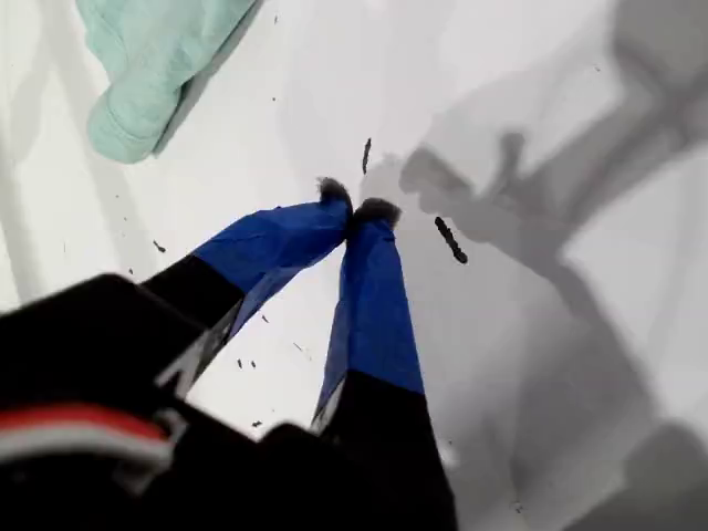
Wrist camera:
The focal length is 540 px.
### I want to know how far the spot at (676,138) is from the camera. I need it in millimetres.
About 148 mm.

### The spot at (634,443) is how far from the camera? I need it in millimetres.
About 170 mm.

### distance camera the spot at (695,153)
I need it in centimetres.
About 14.6 cm.

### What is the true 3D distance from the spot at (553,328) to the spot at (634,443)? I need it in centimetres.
About 4.2 cm.

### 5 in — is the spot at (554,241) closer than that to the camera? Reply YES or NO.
NO.

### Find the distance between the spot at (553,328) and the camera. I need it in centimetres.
About 17.8 cm.

